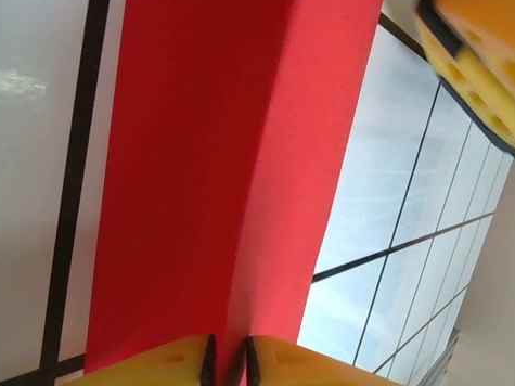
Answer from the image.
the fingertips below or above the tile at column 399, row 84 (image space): below
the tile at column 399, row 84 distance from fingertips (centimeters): 13.9
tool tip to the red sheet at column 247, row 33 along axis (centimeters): 0.6
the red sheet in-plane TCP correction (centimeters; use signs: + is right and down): [+0.2, -6.5]
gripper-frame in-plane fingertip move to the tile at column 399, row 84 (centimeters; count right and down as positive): [+7.1, -3.5]
